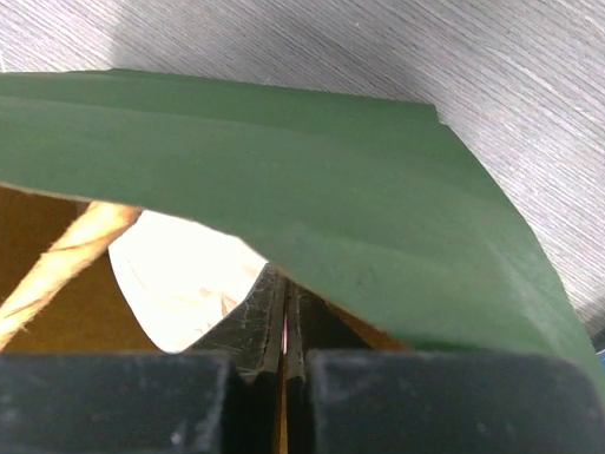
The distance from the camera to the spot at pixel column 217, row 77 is 11.3 inches.
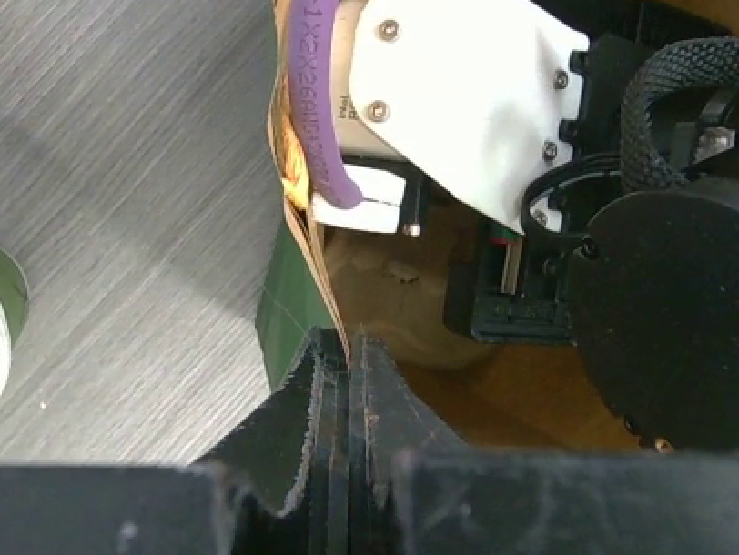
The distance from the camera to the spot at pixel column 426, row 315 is 14.2 inches.
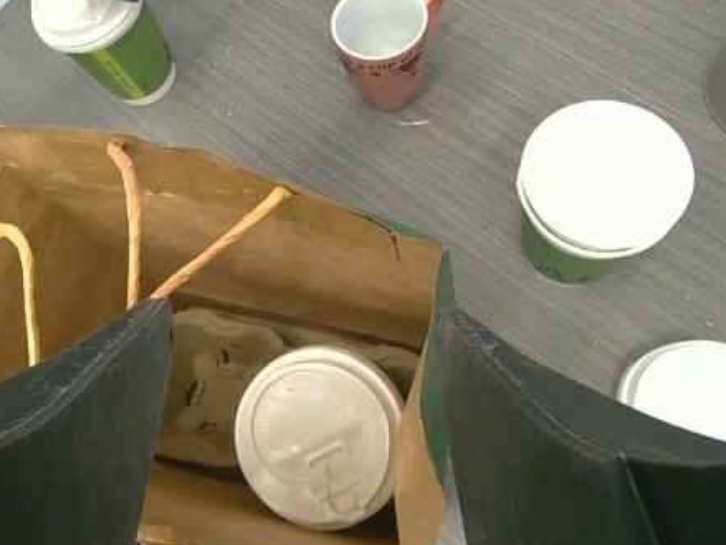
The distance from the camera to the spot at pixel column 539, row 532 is 3.4 inches.
